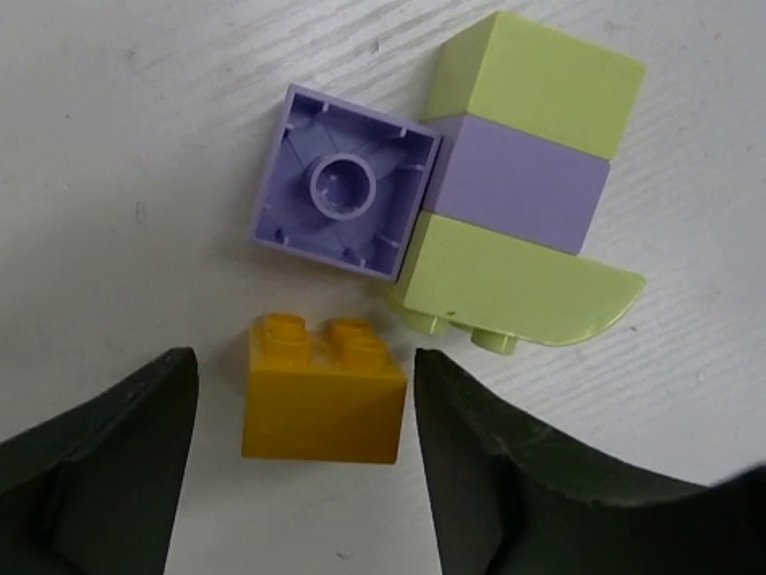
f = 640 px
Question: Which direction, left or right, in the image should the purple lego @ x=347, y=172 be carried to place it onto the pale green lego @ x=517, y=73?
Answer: right

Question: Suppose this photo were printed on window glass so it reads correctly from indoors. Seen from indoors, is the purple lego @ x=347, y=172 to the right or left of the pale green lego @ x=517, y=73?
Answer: left

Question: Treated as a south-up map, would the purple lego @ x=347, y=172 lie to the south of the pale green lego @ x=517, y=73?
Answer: no

